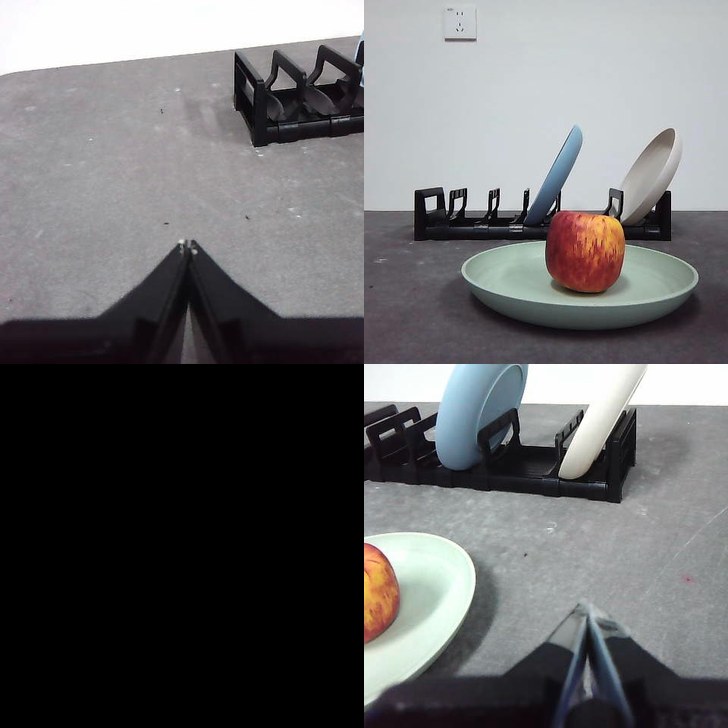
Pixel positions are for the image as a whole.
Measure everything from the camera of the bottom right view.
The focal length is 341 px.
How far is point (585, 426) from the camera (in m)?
0.365
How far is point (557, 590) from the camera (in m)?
0.302
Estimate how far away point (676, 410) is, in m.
0.670
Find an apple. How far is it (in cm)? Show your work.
Location: (365, 592)
Opposite edges: (369, 543), (369, 640)
Apparent span = 640 - 543 = 97 px
Physical span: about 7.2 cm
Distance from the camera = focal length * physical span / apparent span = 341 * 7.2 / 97 = 25.3 cm
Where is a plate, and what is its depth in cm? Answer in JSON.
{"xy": [431, 592], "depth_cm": 30.8}
